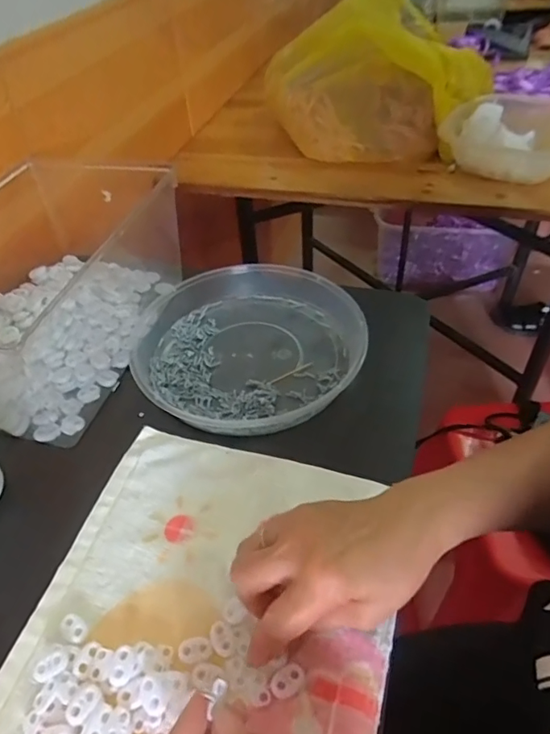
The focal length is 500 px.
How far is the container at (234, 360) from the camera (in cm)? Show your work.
Opposite edges: (129, 354), (367, 352)
Real span ≈ 24.6 cm
Apparent span = √((367 − 129)² + (354 − 352)²) = 238 px
Depth = focal length × real span ÷ apparent span = 500 × 24.6 ÷ 238 = 51.7 cm
